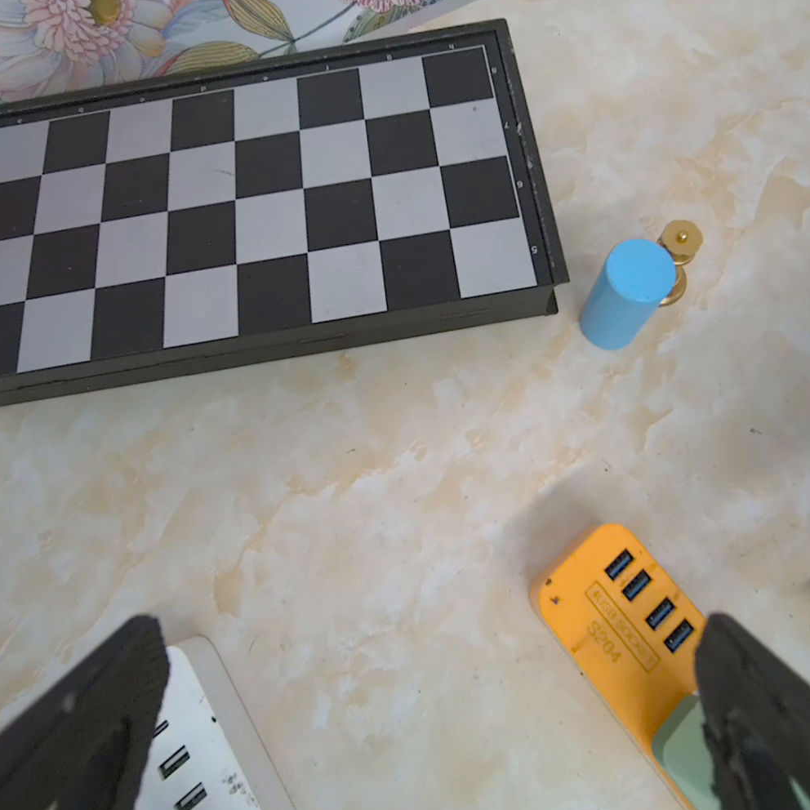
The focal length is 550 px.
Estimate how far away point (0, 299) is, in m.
0.27
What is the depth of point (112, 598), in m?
0.26
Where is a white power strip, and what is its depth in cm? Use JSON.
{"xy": [214, 794], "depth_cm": 21.1}
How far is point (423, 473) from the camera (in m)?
0.27
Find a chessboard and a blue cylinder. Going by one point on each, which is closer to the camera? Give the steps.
Chessboard: at (295, 205), depth ~ 28.2 cm
Blue cylinder: at (638, 273), depth ~ 23.4 cm
Comparison: 23.4 < 28.2
Closer to the camera: blue cylinder
